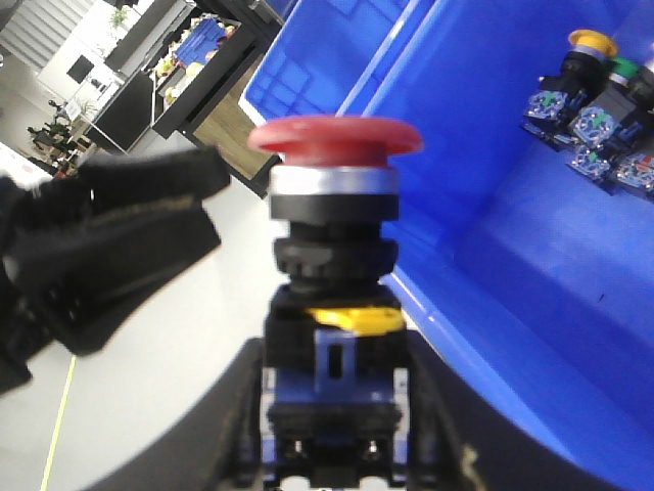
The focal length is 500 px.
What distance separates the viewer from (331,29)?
34.79 inches

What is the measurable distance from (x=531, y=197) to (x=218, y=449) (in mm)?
438

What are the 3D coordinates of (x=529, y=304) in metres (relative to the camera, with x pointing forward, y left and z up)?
(0.409, -0.166, -0.057)

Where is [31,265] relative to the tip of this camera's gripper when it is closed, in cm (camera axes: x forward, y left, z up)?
(7.2, 11.1, 2.0)

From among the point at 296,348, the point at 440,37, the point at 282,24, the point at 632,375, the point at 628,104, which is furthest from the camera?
the point at 282,24

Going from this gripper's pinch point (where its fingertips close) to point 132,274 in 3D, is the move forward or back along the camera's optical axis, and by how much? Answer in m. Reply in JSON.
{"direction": "forward", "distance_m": 0.089}

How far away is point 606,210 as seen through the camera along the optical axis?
0.39m

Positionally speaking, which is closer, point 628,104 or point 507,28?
point 628,104

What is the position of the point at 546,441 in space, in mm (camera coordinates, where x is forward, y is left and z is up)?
(186, -81, -76)

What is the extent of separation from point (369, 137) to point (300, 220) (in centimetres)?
2.1

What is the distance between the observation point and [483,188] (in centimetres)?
48.4

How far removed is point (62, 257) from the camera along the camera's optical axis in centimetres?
19.1

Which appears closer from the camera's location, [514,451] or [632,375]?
[514,451]

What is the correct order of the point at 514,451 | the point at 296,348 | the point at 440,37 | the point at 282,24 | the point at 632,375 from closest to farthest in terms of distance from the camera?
the point at 514,451, the point at 296,348, the point at 632,375, the point at 440,37, the point at 282,24

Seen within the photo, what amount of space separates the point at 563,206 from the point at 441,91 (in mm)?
140

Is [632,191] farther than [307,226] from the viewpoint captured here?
Yes

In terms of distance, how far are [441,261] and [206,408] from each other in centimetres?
41.5

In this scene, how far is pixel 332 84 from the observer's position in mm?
923

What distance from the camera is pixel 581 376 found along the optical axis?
1.136 ft

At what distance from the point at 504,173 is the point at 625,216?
0.13 metres

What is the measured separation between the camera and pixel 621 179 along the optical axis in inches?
14.41

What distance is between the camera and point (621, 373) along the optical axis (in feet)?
1.08

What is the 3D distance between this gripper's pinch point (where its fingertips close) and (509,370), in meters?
0.15

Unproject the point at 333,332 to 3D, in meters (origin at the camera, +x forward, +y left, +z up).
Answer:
(0.094, -0.002, -0.019)

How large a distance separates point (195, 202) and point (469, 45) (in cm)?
31.4

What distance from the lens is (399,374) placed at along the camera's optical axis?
94mm

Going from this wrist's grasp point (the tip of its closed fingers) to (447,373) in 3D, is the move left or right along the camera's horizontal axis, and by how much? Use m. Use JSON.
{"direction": "right", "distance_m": 0.019}
